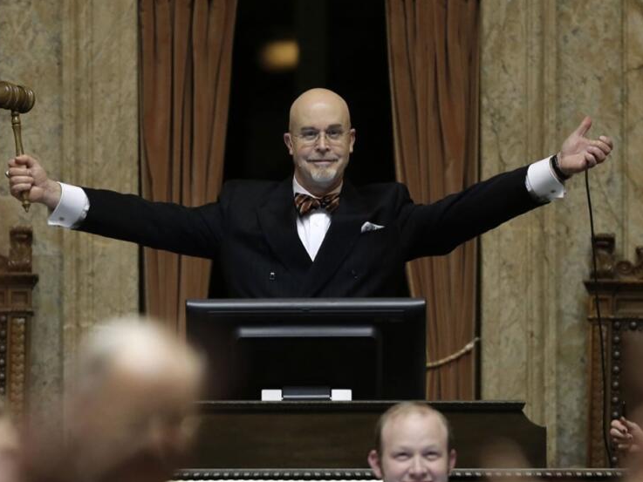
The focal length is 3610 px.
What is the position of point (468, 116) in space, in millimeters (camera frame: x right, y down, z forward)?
(785, -664, 19194)

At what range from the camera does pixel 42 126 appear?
19033 mm

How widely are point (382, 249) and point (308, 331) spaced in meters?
2.85

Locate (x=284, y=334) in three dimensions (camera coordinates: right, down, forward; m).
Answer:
(-0.11, 0.28, 10.88)

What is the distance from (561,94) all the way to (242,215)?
213 inches

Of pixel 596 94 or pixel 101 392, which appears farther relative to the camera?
pixel 596 94

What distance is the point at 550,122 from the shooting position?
19.0m

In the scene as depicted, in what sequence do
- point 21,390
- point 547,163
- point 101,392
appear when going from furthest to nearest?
point 21,390, point 547,163, point 101,392

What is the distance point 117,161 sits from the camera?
1902 centimetres

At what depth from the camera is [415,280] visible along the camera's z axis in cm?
1898

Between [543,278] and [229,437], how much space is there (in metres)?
8.51

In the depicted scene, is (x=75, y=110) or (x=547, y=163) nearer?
(x=547, y=163)

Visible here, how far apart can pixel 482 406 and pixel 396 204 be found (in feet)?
11.4

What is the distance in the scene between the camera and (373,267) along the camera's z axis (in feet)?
44.8

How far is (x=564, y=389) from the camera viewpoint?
1886 centimetres

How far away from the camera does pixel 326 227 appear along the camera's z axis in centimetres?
1406

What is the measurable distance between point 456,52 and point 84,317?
243 centimetres

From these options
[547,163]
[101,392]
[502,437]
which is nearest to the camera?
[101,392]

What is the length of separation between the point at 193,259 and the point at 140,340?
46.9 feet

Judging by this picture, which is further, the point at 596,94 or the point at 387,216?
the point at 596,94

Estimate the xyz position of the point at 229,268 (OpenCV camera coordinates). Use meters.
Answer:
(-0.35, 0.10, 13.85)

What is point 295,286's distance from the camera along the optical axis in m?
13.7

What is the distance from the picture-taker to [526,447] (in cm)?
1072
